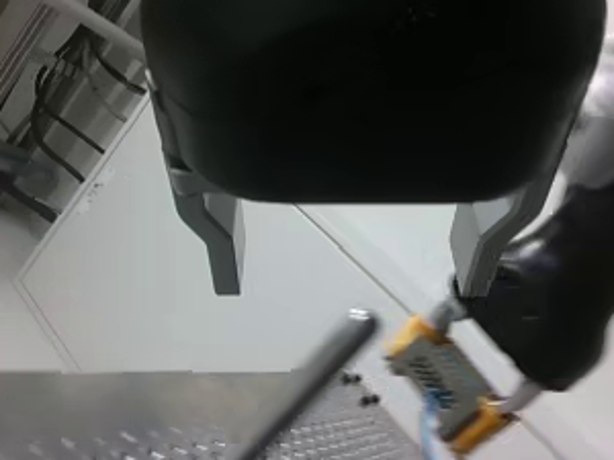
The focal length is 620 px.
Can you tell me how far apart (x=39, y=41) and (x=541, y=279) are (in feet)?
5.879

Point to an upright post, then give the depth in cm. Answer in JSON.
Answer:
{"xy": [305, 393], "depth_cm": 19.8}

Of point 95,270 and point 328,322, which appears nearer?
point 328,322

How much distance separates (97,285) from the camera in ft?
5.009

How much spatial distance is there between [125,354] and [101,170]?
0.482m

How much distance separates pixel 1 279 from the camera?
1.643 metres

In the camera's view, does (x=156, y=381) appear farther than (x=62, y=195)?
No

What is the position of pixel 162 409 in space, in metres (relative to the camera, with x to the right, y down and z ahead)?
(-0.087, 0.109, 0.374)

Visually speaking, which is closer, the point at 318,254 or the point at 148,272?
the point at 318,254

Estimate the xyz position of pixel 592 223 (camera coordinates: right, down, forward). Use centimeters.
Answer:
(11.4, -0.2, 24.9)

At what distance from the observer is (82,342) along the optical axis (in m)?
1.512

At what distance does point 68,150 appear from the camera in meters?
1.943

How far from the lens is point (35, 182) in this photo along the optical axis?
197.5 cm

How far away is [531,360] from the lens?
25.9cm

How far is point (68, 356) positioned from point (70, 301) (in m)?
0.137

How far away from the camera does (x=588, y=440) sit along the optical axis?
1198mm

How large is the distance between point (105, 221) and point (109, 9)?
0.685 meters

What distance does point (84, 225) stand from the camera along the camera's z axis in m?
1.590
